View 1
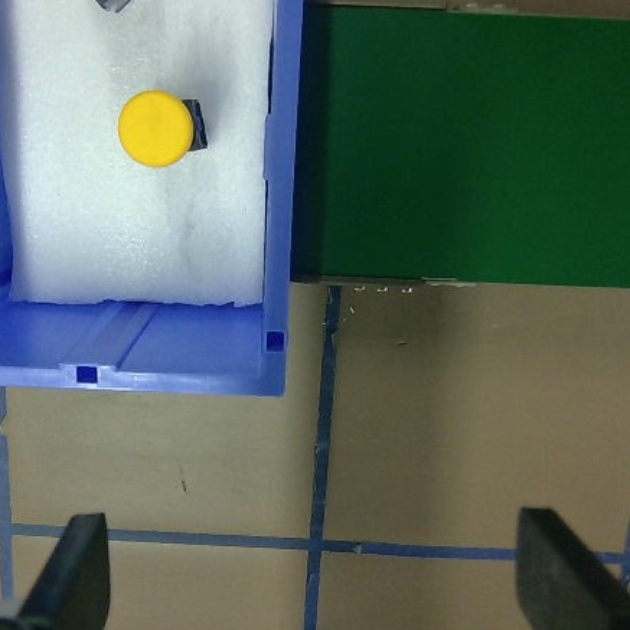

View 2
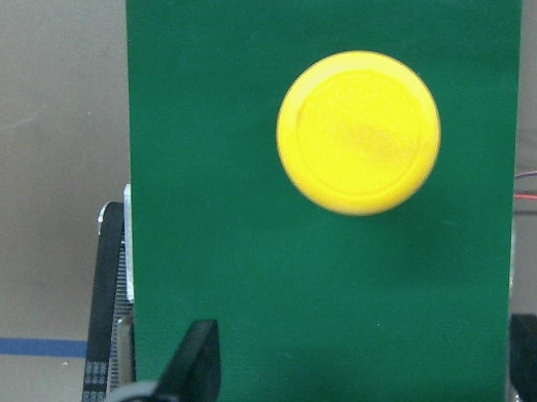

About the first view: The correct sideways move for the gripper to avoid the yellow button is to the right.
